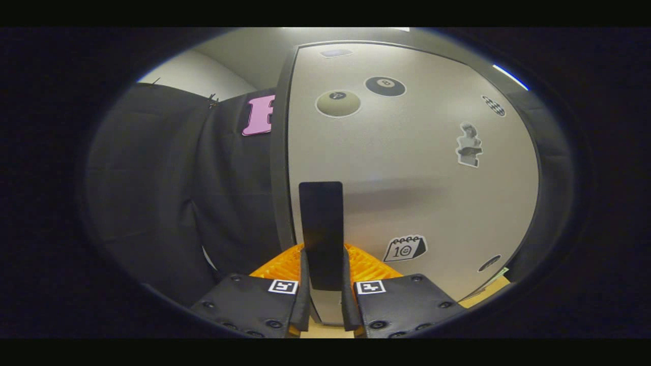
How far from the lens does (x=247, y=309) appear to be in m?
0.053

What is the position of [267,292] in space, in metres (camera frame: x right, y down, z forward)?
(-0.027, 0.053, 0.069)

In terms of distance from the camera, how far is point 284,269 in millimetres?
100

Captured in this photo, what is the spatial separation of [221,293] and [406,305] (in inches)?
3.58

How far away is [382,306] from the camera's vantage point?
57 mm

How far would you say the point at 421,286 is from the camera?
0.065 metres

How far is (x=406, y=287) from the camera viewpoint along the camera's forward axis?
6.7cm

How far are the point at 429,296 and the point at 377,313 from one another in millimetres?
30

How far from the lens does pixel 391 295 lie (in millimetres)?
63

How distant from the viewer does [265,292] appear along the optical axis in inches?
2.70

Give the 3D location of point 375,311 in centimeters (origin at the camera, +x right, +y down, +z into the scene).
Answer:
(2.3, 5.6, 5.4)

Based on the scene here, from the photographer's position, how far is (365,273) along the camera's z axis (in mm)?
93

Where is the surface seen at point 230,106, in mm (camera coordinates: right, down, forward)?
(-313, -360, 429)

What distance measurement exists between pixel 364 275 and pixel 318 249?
4.7 cm

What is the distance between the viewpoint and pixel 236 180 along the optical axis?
0.580 meters

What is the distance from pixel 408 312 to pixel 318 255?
91 mm
